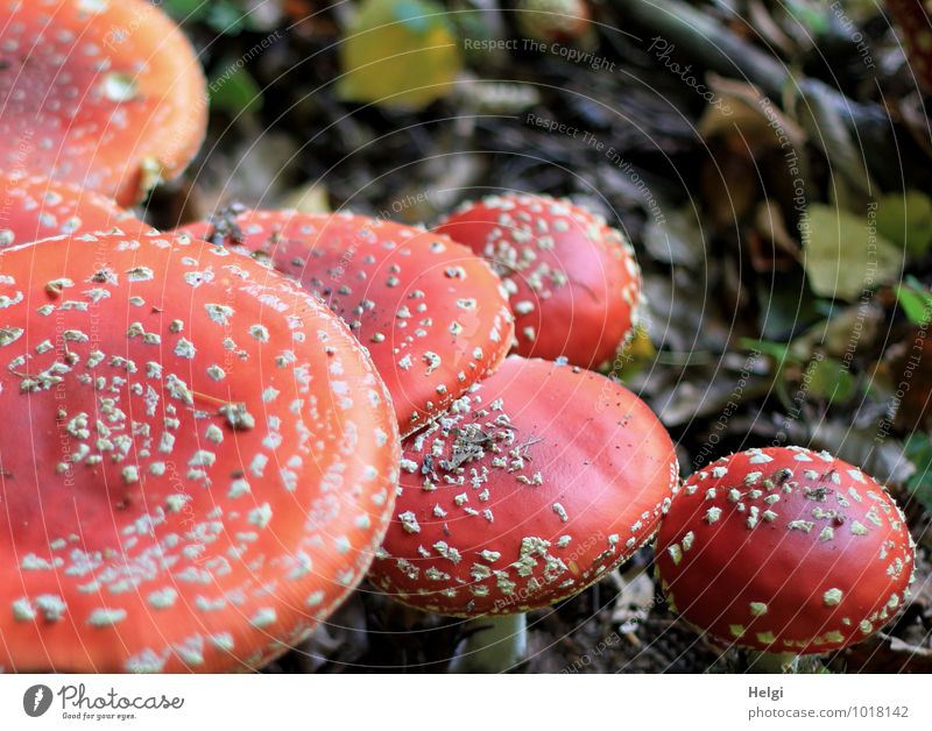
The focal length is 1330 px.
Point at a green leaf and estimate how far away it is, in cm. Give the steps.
Pixel: (845, 253)
Edges: (799, 222), (889, 281)
Apparent size = sqrt((889 - 799)**2 + (281 - 222)**2) = 108 px
True size ~ 3.7 cm
Depth = focal length * true size / apparent size = 1330 * 3.7 / 108 = 45.6 cm
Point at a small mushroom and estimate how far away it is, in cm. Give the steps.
Pixel: (388, 296)
Edges: (227, 212), (498, 363)
Apparent size = sqrt((498 - 227)**2 + (363 - 212)**2) = 310 px
True size ~ 8.3 cm
Depth = focal length * true size / apparent size = 1330 * 8.3 / 310 = 35.6 cm
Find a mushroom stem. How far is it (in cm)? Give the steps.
Pixel: (492, 645)
Edges: (449, 668), (527, 626)
Apparent size = sqrt((527 - 449)**2 + (668 - 626)**2) = 89 px
True size ~ 2.6 cm
Depth = focal length * true size / apparent size = 1330 * 2.6 / 89 = 38.9 cm
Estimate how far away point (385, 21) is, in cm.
50.4
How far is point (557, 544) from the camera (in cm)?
32.8
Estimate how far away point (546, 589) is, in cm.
33.0
